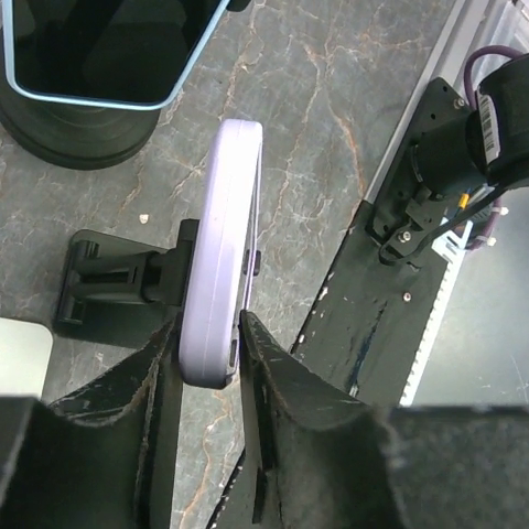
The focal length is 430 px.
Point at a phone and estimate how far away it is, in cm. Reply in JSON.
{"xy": [112, 54], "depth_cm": 17.5}
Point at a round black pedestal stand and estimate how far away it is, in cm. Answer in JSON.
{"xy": [73, 137], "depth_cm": 27.4}
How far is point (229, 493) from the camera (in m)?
0.300
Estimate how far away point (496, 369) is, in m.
0.429
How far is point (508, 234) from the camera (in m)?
0.463
